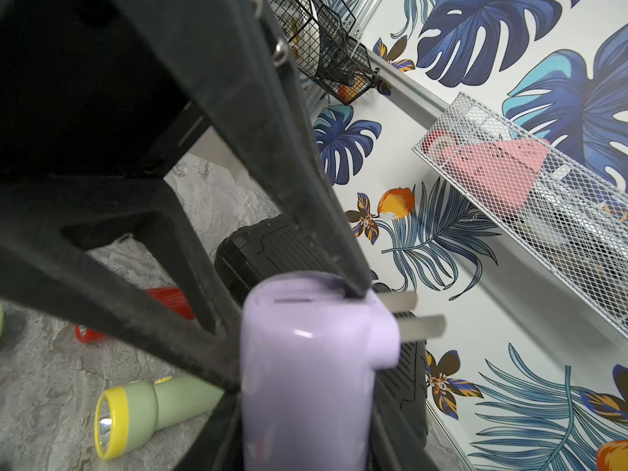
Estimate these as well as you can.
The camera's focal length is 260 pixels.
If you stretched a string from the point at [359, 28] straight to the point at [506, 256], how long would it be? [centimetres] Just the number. 61.0
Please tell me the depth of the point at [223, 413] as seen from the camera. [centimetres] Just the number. 7.3
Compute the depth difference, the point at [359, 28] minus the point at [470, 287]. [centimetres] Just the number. 14.1
